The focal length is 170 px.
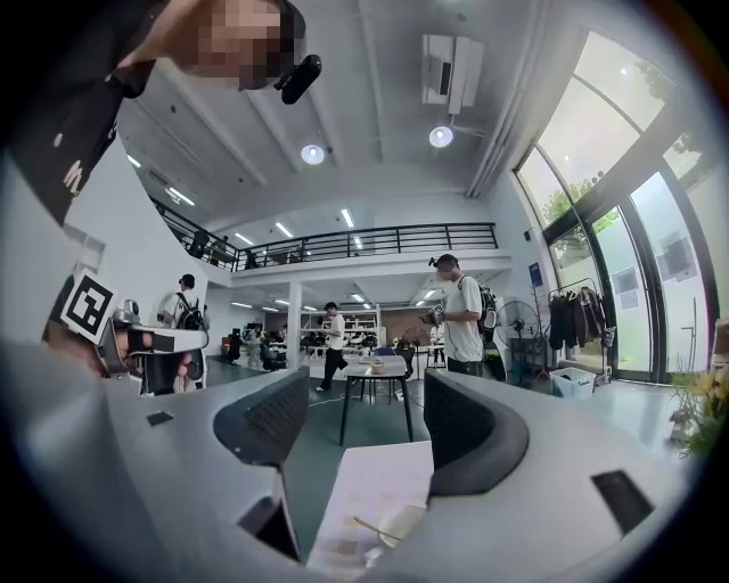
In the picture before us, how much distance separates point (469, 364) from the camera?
118.8cm

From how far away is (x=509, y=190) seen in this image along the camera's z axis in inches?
112.70

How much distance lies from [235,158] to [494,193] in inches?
296.16

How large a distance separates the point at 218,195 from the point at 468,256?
9097 mm

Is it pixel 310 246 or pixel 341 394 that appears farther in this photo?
pixel 310 246

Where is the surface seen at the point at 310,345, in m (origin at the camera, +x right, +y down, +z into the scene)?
(-1.217, 1.305, 3.643)

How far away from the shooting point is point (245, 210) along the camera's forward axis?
5.058 meters

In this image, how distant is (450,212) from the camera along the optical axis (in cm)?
408.3

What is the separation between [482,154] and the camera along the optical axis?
321.3 cm

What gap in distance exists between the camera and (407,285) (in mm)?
4683

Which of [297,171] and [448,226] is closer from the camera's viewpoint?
[448,226]

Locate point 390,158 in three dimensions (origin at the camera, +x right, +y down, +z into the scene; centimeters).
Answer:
(73.9, -374.5, 428.0)

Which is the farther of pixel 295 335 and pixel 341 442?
pixel 295 335

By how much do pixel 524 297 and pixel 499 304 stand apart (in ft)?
2.100

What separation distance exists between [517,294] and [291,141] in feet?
22.833

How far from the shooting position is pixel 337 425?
1693 mm

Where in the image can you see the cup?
[401,528]

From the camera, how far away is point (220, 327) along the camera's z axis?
4.659 m
